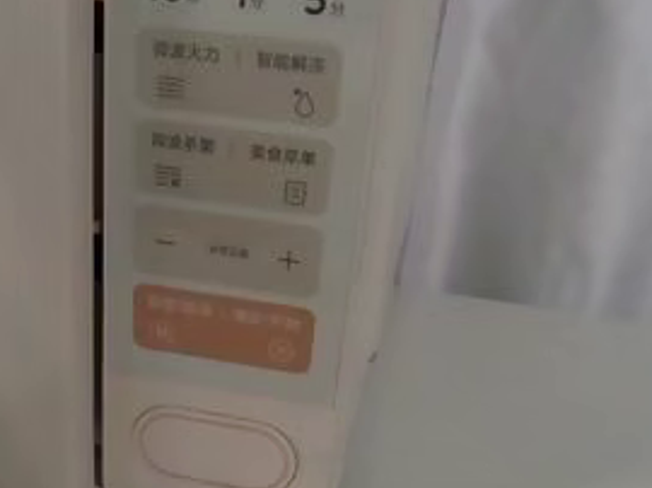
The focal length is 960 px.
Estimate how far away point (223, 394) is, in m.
0.315
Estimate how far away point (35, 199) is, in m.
0.302
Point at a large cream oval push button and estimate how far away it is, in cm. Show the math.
Location: (194, 445)
Opposite edges: (139, 437), (296, 463)
Apparent span = √((296 - 139)² + (463 - 437)²) = 159 px
True span ≈ 5.5 cm
Distance from the camera = focal length · true span / apparent span = 960 · 5.5 / 159 = 33.2 cm
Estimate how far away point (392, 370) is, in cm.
47.3
